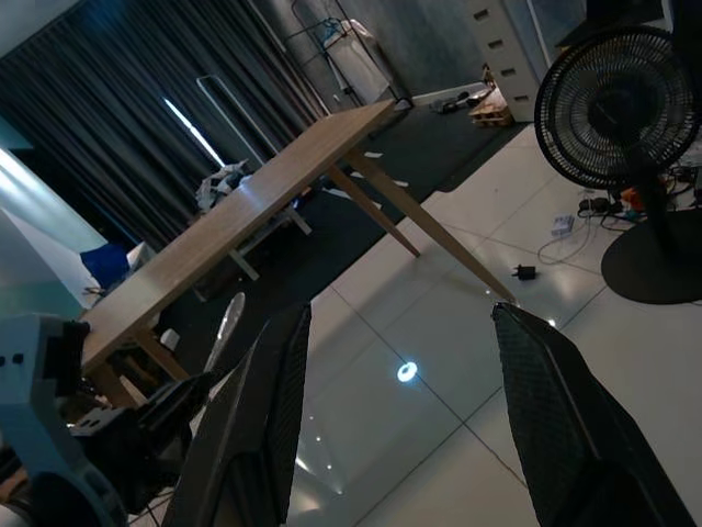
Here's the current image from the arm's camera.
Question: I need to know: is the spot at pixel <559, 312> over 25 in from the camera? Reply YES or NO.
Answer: YES

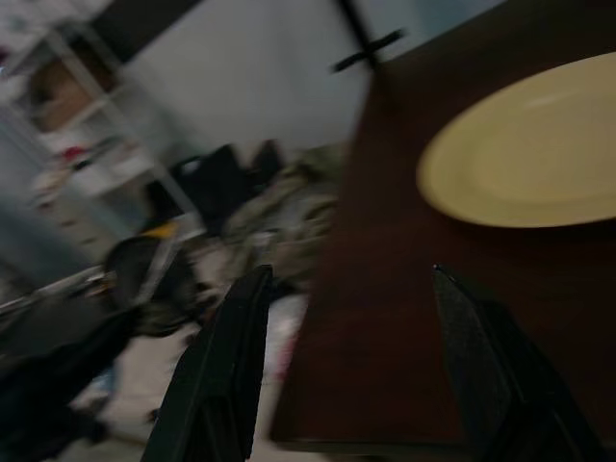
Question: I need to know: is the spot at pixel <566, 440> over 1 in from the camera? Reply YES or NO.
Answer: YES

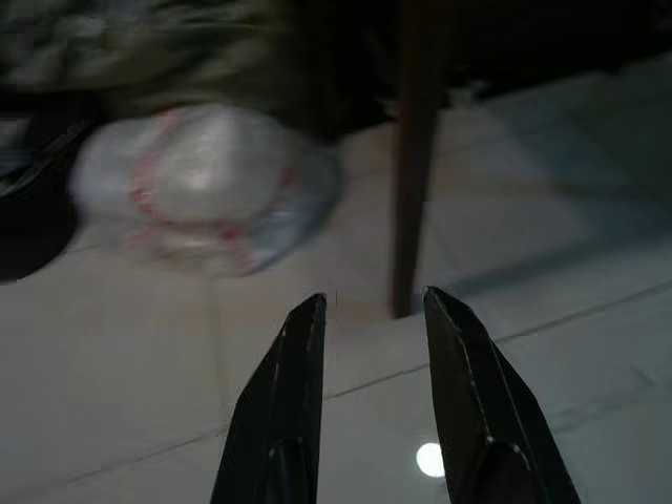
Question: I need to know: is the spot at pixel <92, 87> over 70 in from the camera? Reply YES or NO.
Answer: NO

